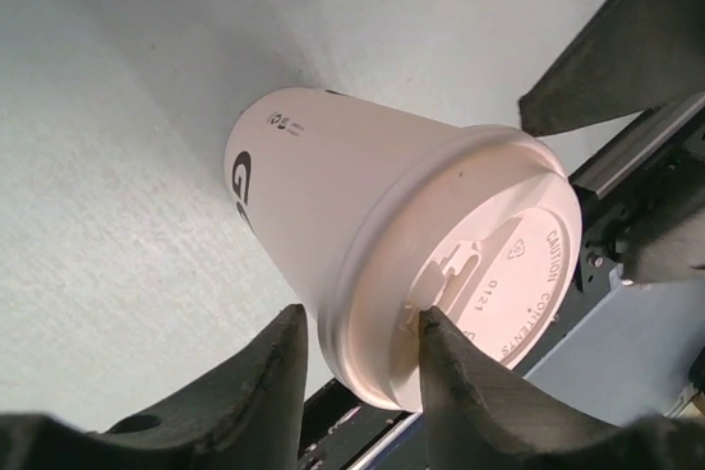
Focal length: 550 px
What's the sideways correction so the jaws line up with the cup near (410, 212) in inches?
0.5 inches right
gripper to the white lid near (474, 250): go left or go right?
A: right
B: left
A: right
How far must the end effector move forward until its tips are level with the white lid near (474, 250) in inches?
0.2 inches
